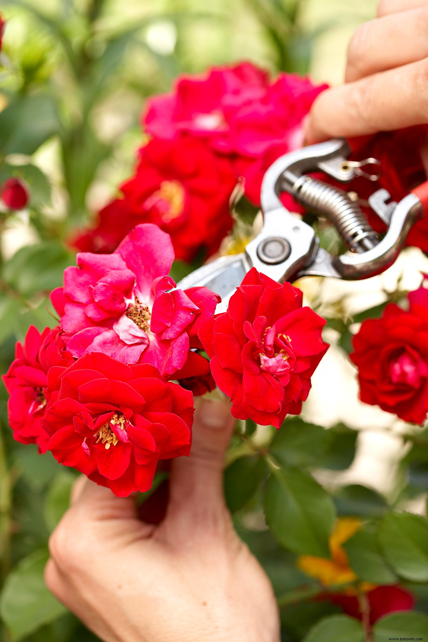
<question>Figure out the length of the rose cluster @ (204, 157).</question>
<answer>137 mm.</answer>
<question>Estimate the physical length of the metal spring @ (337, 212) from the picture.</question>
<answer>43 mm.</answer>
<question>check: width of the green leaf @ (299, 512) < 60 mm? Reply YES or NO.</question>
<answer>YES.</answer>
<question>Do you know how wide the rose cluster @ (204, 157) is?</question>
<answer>92 mm.</answer>
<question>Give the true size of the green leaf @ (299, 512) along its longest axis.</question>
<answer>45 mm.</answer>
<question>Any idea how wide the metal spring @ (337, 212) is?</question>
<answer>12 mm.</answer>
